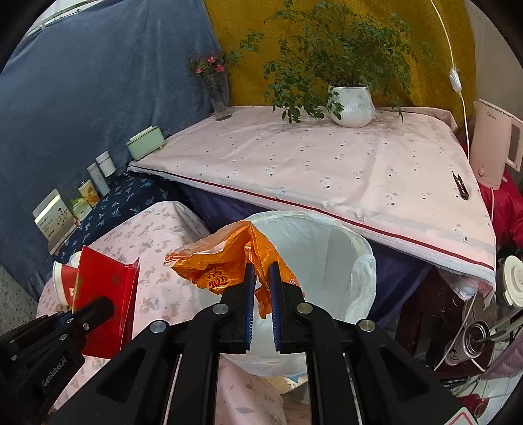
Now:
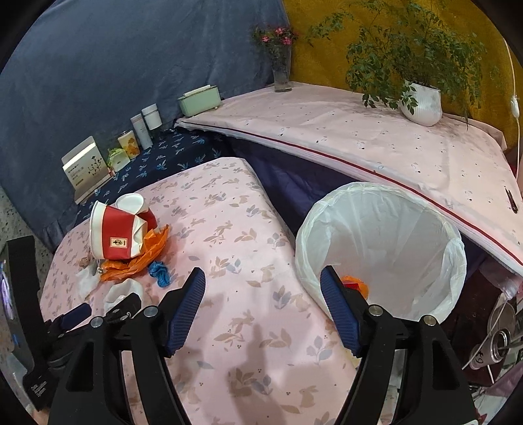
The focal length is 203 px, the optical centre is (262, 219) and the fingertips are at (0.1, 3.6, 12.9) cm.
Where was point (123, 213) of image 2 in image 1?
[73, 270]
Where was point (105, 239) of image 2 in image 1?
[66, 290]
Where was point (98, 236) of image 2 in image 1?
[61, 289]
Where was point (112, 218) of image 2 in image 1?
[67, 274]
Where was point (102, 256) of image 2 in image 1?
[67, 303]
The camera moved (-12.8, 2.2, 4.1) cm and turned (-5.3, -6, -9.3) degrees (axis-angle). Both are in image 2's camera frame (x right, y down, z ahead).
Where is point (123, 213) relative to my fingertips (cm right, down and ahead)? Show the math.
Same point in image 1: (73, 270)
Lens distortion: too large to triangulate
Depth ≈ 23.6 cm
Right of the camera ≈ -19.5 cm
Down from the camera ≈ -0.9 cm
Offset = (right, down, depth) - fingertips = (-19.5, -0.9, 23.6) - (0.1, 3.6, 12.9) = (-19.6, -4.5, 10.7) cm
Between the fingers? no
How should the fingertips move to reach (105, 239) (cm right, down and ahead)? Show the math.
Same point in image 1: (66, 290)
Lens distortion: too large to triangulate
Depth ≈ 22.7 cm
Right of the camera ≈ -22.7 cm
Down from the camera ≈ 2.9 cm
Offset = (right, down, depth) - fingertips = (-22.7, 2.9, 22.7) - (0.1, 3.6, 12.9) = (-22.8, -0.7, 9.8) cm
Between the fingers? no
